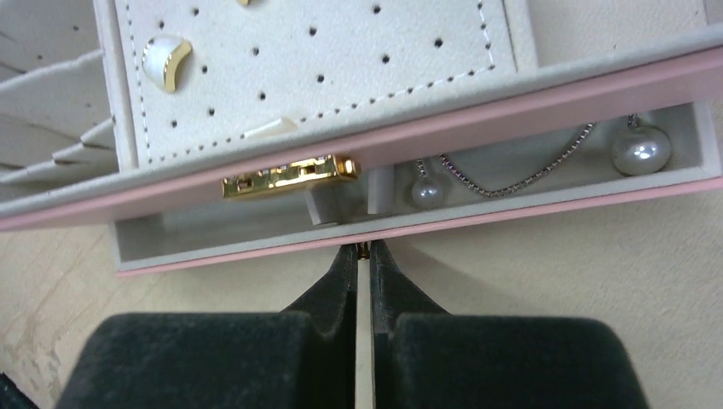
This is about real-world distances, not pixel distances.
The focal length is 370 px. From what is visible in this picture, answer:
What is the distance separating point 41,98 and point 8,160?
2.6cm

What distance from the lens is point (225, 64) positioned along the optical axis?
0.10m

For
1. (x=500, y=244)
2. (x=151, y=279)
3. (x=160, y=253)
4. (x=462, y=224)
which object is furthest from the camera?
(x=151, y=279)

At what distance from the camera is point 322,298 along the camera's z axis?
86mm

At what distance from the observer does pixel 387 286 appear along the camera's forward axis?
94 mm

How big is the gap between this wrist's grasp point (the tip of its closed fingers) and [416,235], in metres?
0.02

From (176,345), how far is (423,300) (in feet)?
0.20

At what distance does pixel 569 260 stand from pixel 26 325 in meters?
0.31

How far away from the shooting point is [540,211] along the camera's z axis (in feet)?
0.38

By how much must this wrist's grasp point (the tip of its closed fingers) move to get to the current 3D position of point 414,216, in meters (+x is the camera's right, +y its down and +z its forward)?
(0.017, -0.013, -0.025)

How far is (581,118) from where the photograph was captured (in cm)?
9.2

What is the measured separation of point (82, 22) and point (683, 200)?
226 millimetres

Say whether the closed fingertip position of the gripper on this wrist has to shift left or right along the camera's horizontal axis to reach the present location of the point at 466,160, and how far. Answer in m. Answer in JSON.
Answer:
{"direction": "right", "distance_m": 0.039}

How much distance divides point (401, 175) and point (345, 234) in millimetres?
35

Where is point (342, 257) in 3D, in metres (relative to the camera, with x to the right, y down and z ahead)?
(-0.008, 0.015, 0.120)

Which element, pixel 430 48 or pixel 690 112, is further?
pixel 690 112

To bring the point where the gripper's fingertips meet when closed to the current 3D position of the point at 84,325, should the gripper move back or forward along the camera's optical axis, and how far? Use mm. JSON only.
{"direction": "forward", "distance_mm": 66}

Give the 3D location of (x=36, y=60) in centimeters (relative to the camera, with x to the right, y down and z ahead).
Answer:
(-12.5, -5.6, 13.8)

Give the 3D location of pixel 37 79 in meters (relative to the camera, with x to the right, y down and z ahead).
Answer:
(-0.109, -0.043, 0.120)

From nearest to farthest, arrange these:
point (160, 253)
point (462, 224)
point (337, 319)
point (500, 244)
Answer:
point (337, 319) → point (462, 224) → point (500, 244) → point (160, 253)

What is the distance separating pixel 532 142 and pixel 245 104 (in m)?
0.10

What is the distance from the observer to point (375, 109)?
0.258 ft

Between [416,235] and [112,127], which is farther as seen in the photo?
[416,235]

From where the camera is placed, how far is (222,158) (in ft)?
0.29

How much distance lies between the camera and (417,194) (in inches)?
5.63

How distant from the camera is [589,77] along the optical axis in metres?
0.07

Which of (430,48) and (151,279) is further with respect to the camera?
(151,279)
